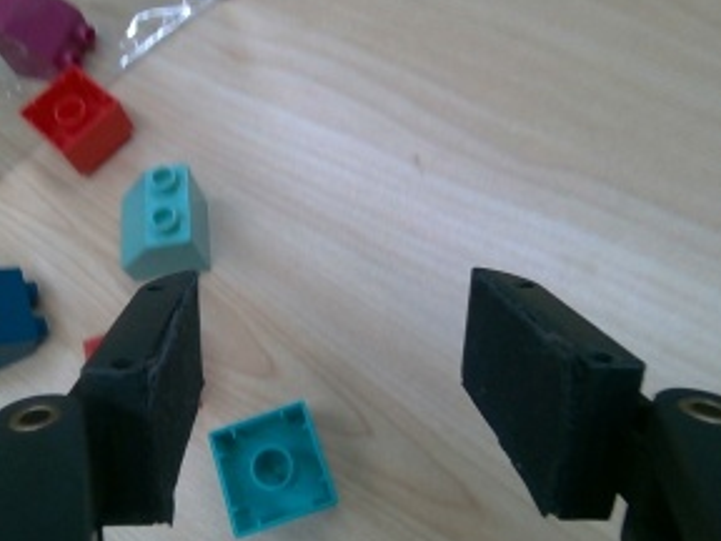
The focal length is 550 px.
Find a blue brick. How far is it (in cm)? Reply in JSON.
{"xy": [279, 487], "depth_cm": 16.4}
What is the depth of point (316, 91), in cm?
23.8
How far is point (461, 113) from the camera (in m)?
0.226
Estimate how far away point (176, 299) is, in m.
0.090
